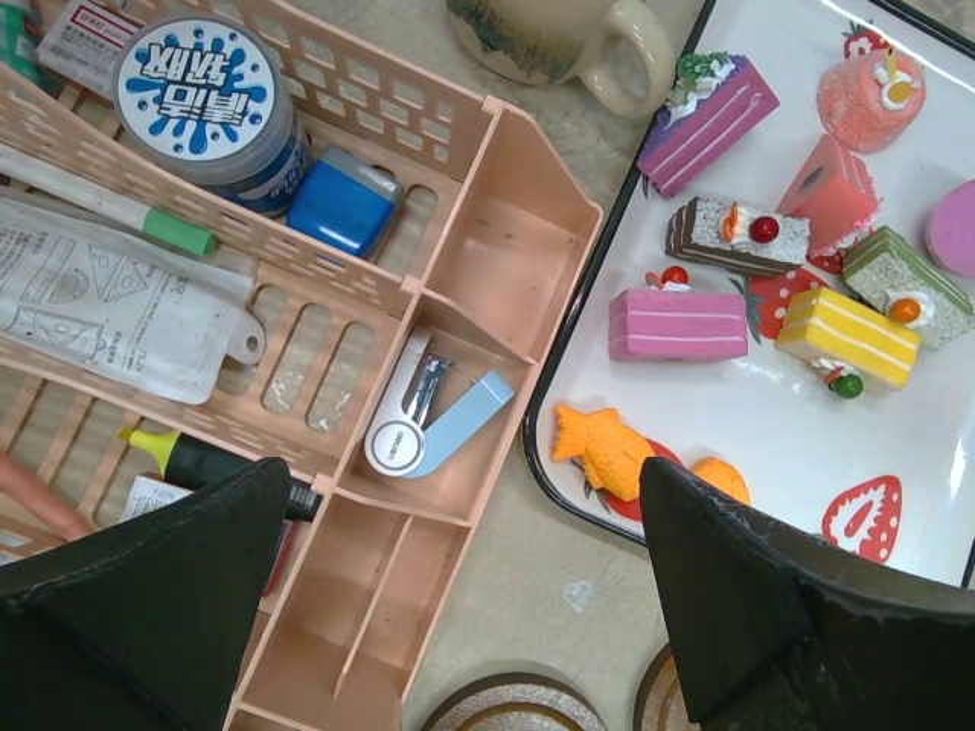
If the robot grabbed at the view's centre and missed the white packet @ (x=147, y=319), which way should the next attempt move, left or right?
left
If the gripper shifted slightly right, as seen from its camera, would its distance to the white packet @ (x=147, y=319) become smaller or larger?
larger
